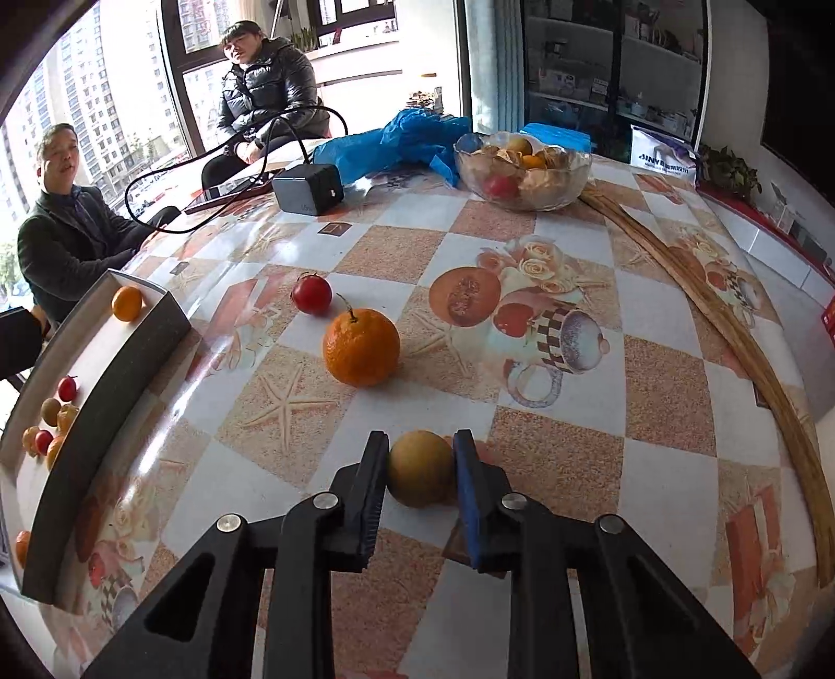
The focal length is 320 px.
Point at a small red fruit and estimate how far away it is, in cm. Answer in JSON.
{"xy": [312, 294], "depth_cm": 17.3}
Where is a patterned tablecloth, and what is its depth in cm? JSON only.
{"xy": [668, 376], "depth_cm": 13.7}
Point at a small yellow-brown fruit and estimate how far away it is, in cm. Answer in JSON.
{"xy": [420, 468], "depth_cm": 10.3}
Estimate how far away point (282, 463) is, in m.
0.129
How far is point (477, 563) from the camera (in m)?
0.065
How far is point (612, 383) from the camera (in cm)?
13.9
